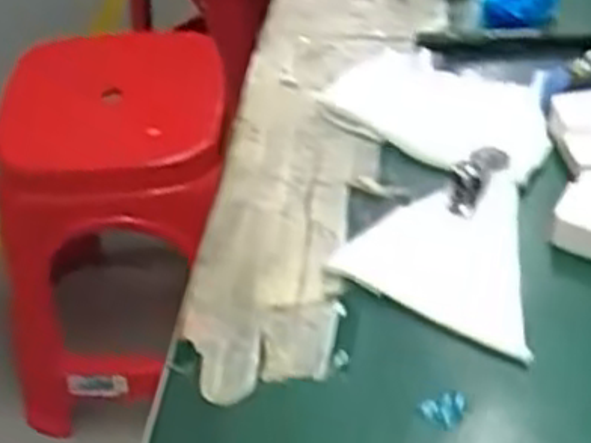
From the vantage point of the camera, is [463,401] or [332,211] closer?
[463,401]

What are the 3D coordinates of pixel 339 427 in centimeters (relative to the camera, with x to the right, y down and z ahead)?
(1.9, 8.9, 44.0)

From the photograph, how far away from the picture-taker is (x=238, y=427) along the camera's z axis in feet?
1.454

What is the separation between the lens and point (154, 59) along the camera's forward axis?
1.133 meters

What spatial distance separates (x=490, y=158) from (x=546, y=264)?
0.069m

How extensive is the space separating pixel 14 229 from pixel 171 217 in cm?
19.9

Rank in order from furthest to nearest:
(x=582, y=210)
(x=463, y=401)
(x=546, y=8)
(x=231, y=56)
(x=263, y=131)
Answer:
1. (x=231, y=56)
2. (x=546, y=8)
3. (x=263, y=131)
4. (x=582, y=210)
5. (x=463, y=401)

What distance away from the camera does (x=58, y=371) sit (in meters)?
1.205

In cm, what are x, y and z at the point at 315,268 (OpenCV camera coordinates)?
(1.0, 2.3, 50.2)

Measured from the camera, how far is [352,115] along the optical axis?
1.907 feet

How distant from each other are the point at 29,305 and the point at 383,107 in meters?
0.728

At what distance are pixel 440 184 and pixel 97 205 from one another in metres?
0.620

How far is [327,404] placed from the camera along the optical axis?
44.9cm

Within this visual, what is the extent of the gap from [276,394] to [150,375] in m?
0.748

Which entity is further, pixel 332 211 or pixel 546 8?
pixel 546 8

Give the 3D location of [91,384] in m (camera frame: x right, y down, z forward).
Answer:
(-0.244, 0.195, 1.206)

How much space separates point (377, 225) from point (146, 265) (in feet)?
3.260

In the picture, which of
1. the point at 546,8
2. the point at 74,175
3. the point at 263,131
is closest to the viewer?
the point at 263,131

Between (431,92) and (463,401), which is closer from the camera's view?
(463,401)

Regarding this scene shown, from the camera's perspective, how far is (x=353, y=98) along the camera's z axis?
1.952 ft

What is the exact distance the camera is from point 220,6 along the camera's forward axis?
1.410 meters

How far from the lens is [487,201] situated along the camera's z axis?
532 mm

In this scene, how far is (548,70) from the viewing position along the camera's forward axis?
0.599 metres
